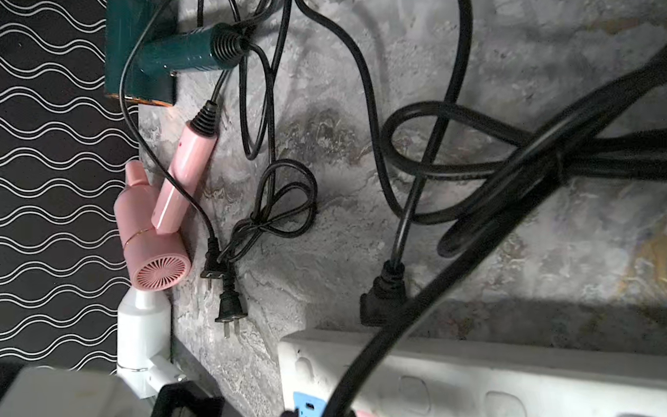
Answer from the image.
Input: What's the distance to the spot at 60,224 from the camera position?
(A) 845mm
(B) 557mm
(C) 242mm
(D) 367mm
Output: (B) 557mm
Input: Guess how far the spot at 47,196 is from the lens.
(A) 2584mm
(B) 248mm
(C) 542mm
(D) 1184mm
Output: (C) 542mm
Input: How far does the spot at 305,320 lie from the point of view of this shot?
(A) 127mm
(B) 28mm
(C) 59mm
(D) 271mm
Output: (D) 271mm
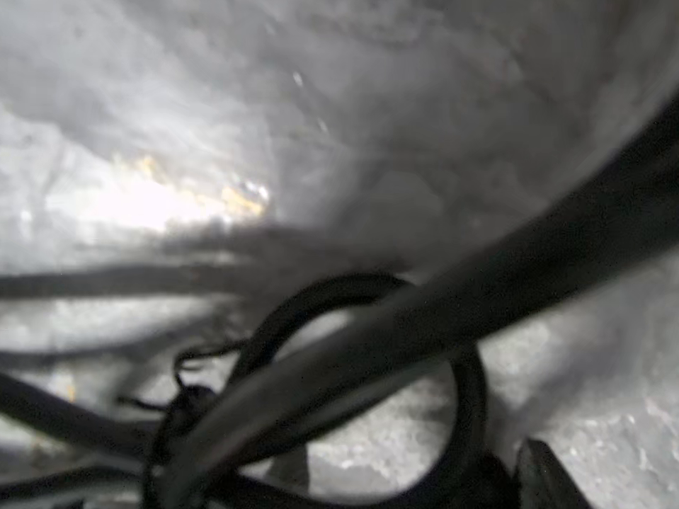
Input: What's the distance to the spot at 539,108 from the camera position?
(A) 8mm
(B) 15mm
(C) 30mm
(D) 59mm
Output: (D) 59mm
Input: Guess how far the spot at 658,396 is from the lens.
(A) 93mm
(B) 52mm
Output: (A) 93mm
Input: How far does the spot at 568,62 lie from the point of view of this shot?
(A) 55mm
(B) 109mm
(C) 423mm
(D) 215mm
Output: (A) 55mm
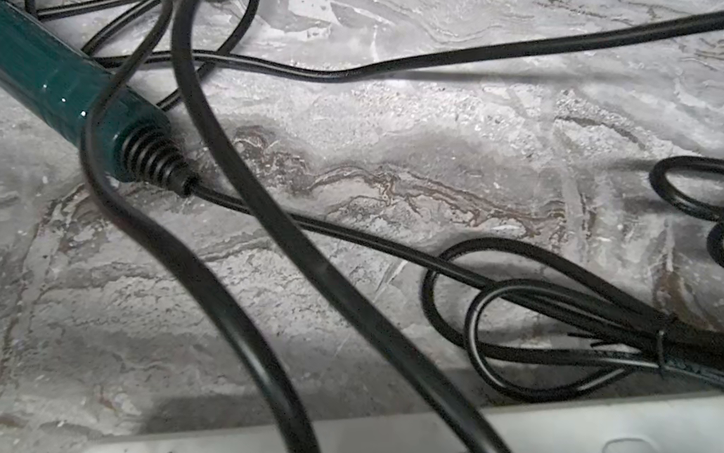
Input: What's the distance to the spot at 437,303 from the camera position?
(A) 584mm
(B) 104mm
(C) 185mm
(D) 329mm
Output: (C) 185mm
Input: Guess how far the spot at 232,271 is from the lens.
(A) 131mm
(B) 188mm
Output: (B) 188mm
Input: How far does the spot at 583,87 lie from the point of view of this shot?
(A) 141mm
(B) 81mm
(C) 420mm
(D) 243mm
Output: (D) 243mm
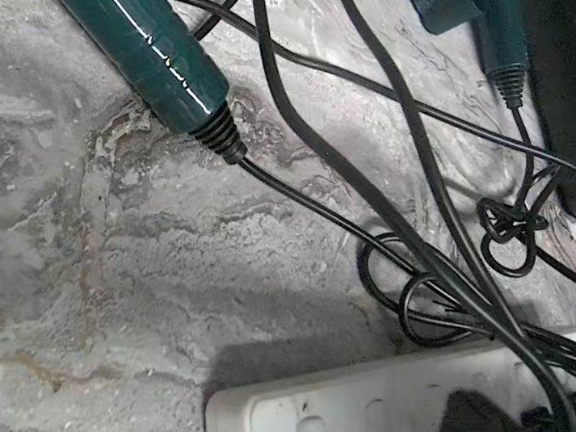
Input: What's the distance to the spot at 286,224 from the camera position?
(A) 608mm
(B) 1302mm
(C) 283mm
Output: (C) 283mm
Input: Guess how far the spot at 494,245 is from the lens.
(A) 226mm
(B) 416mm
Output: (B) 416mm
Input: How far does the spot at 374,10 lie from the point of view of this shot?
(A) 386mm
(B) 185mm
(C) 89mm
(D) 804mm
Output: (A) 386mm
